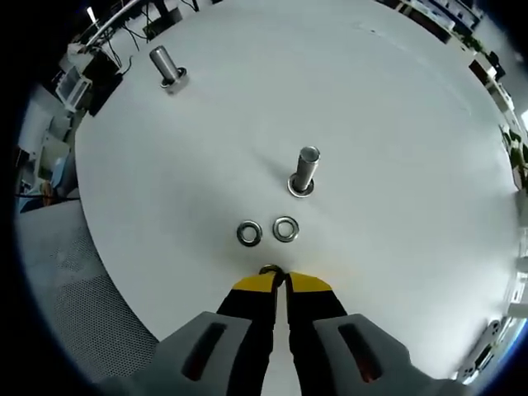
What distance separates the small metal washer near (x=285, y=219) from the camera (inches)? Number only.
5.0
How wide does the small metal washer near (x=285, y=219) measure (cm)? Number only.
1.9
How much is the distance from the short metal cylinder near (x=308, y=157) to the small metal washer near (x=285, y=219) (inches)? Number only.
2.5
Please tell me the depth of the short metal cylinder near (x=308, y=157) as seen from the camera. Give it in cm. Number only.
7.4
